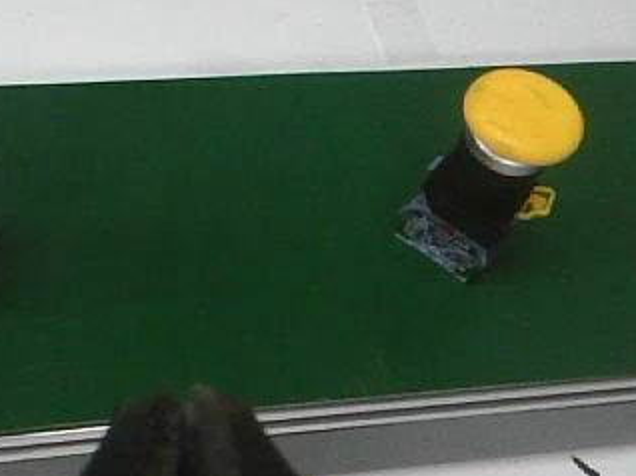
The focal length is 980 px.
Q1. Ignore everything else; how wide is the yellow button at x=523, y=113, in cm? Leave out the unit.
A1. 3.8

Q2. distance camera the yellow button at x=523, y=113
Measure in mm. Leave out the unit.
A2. 312

